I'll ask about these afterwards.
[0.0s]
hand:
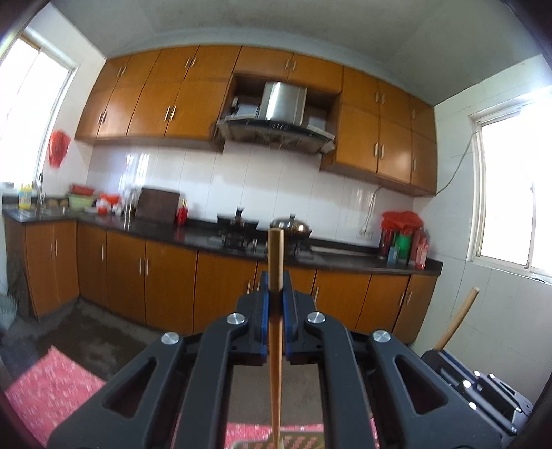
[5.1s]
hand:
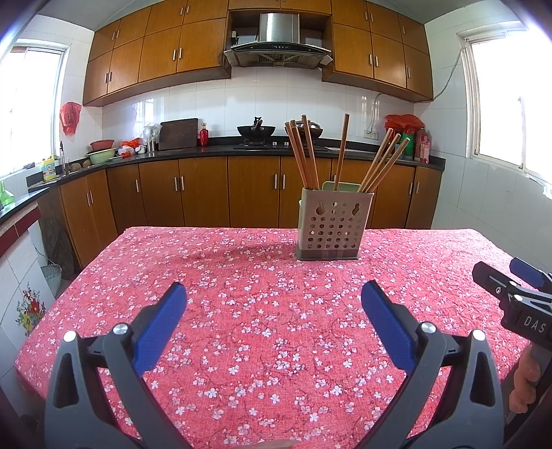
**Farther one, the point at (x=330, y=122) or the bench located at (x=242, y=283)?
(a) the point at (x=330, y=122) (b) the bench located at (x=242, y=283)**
a

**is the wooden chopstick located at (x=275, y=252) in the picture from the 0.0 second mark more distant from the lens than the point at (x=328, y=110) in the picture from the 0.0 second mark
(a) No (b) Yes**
a

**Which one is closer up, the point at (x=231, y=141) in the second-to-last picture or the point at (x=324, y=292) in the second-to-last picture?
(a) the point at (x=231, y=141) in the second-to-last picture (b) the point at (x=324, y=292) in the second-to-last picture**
b

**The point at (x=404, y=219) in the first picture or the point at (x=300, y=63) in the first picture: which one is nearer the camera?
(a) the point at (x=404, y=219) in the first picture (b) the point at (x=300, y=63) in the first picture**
b

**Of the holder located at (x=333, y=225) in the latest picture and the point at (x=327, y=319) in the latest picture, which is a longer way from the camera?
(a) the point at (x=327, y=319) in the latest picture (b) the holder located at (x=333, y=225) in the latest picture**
b

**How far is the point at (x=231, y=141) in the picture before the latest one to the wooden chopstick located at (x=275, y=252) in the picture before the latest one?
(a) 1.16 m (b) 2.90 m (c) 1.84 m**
c

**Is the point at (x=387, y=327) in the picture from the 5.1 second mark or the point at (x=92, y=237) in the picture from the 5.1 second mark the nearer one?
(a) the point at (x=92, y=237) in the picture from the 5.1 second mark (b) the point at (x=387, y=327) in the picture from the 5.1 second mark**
b

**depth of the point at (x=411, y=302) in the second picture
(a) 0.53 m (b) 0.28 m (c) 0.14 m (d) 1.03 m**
b

